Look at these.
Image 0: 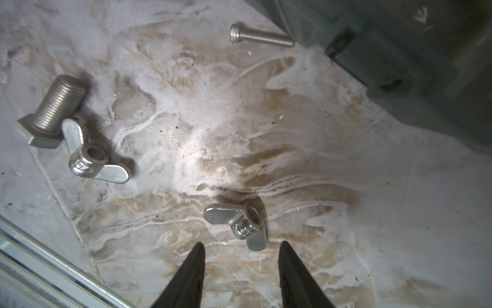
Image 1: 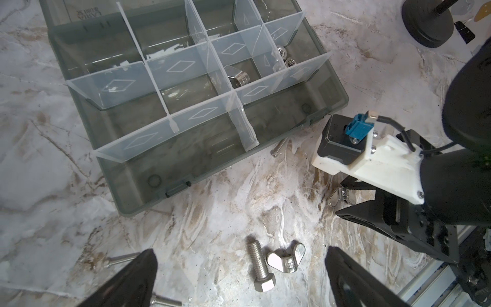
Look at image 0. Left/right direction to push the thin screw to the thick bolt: left.
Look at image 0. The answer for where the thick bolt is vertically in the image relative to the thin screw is down.
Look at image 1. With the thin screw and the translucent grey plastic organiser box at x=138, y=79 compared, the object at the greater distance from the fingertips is the translucent grey plastic organiser box.
